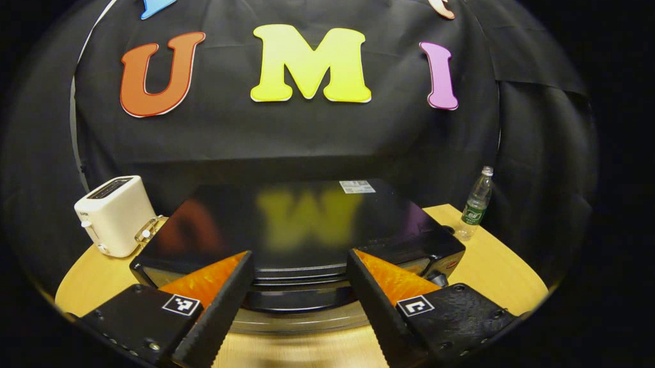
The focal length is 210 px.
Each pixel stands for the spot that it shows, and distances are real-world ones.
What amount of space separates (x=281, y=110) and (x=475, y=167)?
78.0cm

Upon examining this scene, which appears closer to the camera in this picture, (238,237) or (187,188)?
(238,237)

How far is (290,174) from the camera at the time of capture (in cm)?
50.1

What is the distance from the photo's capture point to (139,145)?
359 mm

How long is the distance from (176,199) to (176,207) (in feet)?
0.103

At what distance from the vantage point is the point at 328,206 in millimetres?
228

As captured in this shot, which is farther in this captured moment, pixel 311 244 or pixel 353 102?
pixel 353 102

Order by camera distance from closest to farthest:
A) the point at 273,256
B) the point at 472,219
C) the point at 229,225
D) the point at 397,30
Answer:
the point at 273,256 → the point at 229,225 → the point at 472,219 → the point at 397,30

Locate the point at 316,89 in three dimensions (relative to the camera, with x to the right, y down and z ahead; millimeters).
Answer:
(-22, -260, 446)

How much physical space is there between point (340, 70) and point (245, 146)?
0.324m

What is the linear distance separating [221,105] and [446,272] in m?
0.544

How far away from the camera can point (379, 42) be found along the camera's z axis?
44.3cm

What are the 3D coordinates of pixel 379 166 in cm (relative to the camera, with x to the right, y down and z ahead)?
(14.7, -5.4, 56.0)

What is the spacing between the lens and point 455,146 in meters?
0.618

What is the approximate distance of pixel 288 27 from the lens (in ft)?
1.211

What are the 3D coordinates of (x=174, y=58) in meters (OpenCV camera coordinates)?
(-0.381, -0.366, 0.311)

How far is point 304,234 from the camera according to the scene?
178 millimetres

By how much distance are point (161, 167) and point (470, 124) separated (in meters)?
1.020

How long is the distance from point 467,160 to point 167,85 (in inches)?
40.40

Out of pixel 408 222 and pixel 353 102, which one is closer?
pixel 408 222

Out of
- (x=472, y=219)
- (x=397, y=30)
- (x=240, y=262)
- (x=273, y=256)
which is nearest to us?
(x=240, y=262)

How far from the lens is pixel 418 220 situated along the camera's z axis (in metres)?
0.205

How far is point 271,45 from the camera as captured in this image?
377mm
